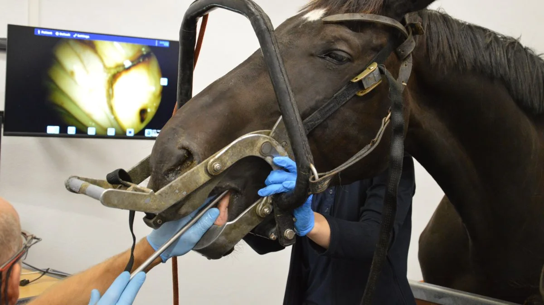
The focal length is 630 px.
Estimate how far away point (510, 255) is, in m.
1.652
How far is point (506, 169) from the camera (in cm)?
158.7
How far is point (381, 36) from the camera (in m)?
1.364
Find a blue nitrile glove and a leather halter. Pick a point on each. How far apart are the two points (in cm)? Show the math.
Blue nitrile glove: pixel (288, 185), depth ≈ 126.0 cm
Leather halter: pixel (363, 87), depth ≈ 134.1 cm
Difference in the image plane ≈ 26.0 cm
Depth difference = 134.1 − 126.0 = 8.1 cm
Distance = √(difference in the image plane² + depth difference²) = √(26.0² + 8.1²) = 27.2 cm
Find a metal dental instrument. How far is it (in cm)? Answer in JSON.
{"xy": [177, 235], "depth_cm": 122.7}
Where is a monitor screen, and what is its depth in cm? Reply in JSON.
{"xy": [87, 83], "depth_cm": 240.6}
